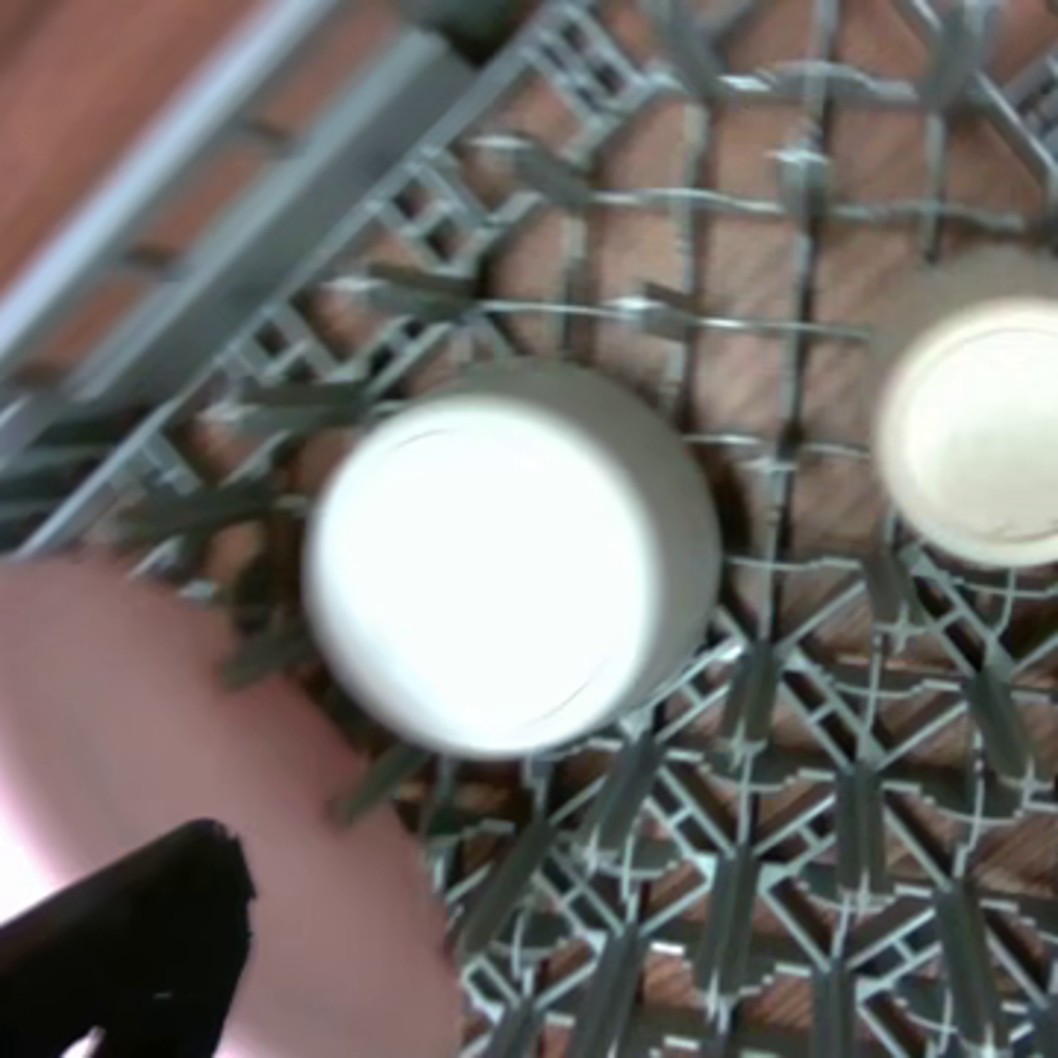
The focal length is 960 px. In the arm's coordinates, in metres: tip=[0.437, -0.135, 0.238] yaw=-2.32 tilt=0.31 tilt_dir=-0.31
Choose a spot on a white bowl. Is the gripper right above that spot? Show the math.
White bowl: at (515, 539)
Where the gripper would land: (771, 530)
Gap right in the image ≈ -0.063 m
Gap up in the image ≈ 0.008 m
Image right, in the arm's axes = (cos(yaw), sin(yaw)) = (cos(-2.32), sin(-2.32)) = (-0.681, -0.732)
Image up, in the arm's axes = (-sin(yaw), cos(yaw)) = (0.732, -0.681)
Move = gap right × image right + gap up × image up = -0.063 × (-0.681, -0.732) + 0.008 × (0.732, -0.681) = (0.049, 0.041) m
Target = tip + move = (0.437, -0.135) + (0.049, 0.041) = (0.486, -0.094) m
Distance to move = √(0.049² + 0.041²) = 0.064 m
Lined up (within 0.02 m)? 0.064 ≥ 0.02, so no
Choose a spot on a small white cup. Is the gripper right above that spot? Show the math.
Small white cup: at (1018, 398)
Where the gripper would land: (771, 530)
Gap right in the image ≈ 0.054 m
Gap up in the image ≈ 0.046 m
Image right, in the arm's axes = (cos(yaw), sin(yaw)) = (cos(-2.32), sin(-2.32)) = (-0.681, -0.732)
Image up, in the arm's axes = (-sin(yaw), cos(yaw)) = (0.732, -0.681)
Move = gap right × image right + gap up × image up = 0.054 × (-0.681, -0.732) + 0.046 × (0.732, -0.681) = (-0.003, -0.071) m
Target = tip + move = (0.437, -0.135) + (-0.003, -0.071) = (0.434, -0.206) m
Distance to move = √((-0.003)² + (-0.071)²) = 0.071 m
Lined up (within 0.02 m)? 0.071 ≥ 0.02, so no
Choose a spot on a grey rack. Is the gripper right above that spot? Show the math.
Grey rack: at (809, 850)
Where the gripper would land: (771, 530)
Gap right in the image ≈ 0.016 m
Gap up in the image ≈ -0.112 m
Image right, in the arm's axes = (cos(yaw), sin(yaw)) = (cos(-2.32), sin(-2.32)) = (-0.681, -0.732)
Image up, in the arm's axes = (-sin(yaw), cos(yaw)) = (0.732, -0.681)
Move = gap right × image right + gap up × image up = 0.016 × (-0.681, -0.732) + (-0.112) × (0.732, -0.681) = (-0.093, 0.065) m
Target = tip + move = (0.437, -0.135) + (-0.093, 0.065) = (0.344, -0.070) m
Distance to move = √((-0.093)² + 0.065²) = 0.113 m
Lined up (within 0.02 m)? 0.113 ≥ 0.02, so no
